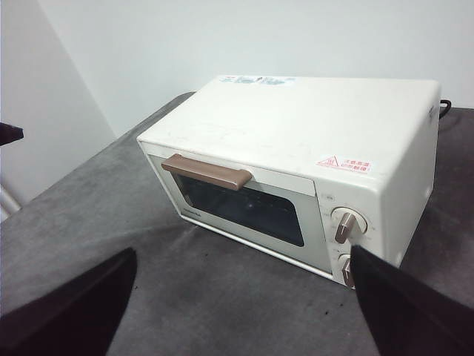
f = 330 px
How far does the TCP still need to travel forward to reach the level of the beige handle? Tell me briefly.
About 10.3 inches along the axis.
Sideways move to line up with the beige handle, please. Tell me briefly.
1.1 inches to the left.
